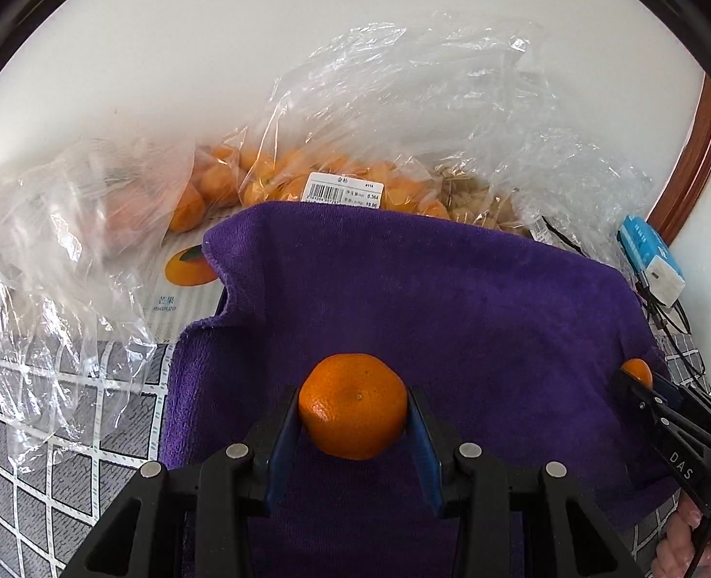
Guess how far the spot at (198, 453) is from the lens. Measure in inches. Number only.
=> 3.2
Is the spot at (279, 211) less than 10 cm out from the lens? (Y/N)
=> N
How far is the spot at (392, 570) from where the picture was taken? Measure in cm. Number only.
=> 8.1
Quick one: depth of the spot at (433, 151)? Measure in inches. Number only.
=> 9.5
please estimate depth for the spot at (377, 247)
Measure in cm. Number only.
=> 18.1
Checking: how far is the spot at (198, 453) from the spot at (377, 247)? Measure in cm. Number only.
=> 14.6
